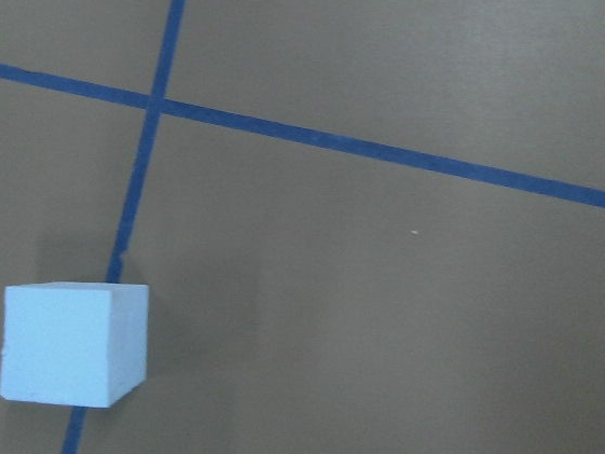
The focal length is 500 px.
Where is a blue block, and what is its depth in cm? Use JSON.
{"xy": [73, 351], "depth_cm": 26.4}
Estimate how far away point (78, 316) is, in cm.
26.5
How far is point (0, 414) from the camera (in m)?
0.332
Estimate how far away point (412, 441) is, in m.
0.303
